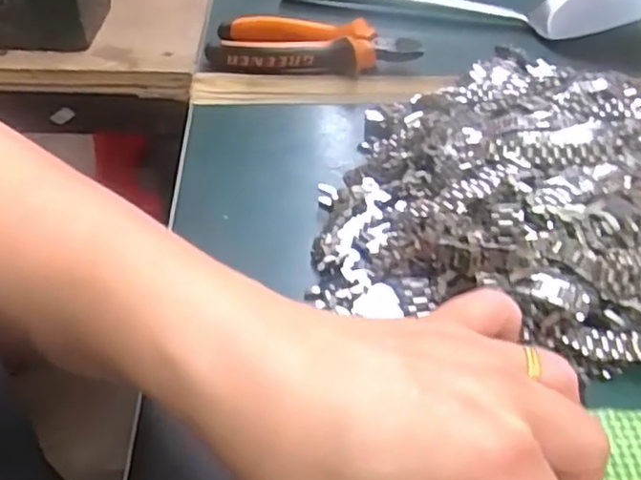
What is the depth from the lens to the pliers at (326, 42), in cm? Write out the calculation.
Opposite edges: (205, 47), (423, 51)
Actual size across the line of sight ≈ 15.9 cm
Size in pixels = √((423 − 205)² + (51 − 47)²) = 218 px
Focal length ≈ 670 px
Depth = focal length × actual size ÷ size in pixels = 670 × 15.9 ÷ 218 = 48.9 cm
